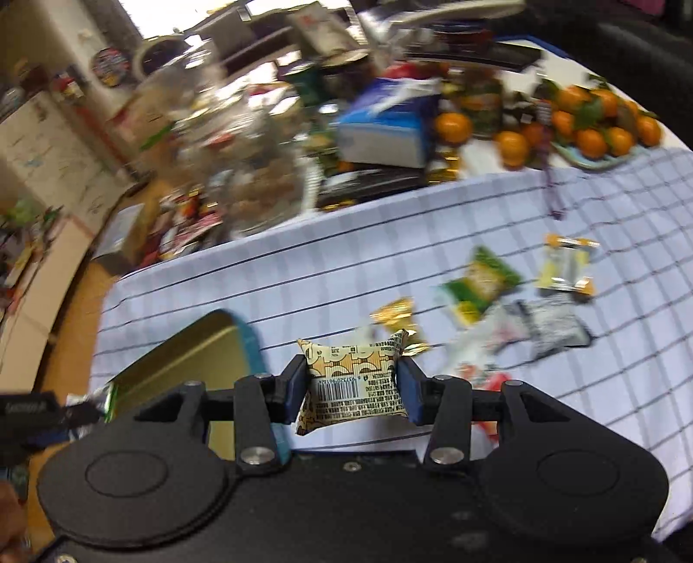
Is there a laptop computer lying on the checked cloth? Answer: No, there is no laptop computer on the checked cloth.
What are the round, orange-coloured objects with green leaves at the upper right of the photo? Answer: They appear to be citrus fruits, such as oranges or mandarins.
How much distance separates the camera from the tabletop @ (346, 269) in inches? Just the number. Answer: 13.1
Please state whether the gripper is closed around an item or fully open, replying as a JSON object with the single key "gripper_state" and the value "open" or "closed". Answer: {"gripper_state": "closed"}
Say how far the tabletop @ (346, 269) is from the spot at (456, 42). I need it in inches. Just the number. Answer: 13.9
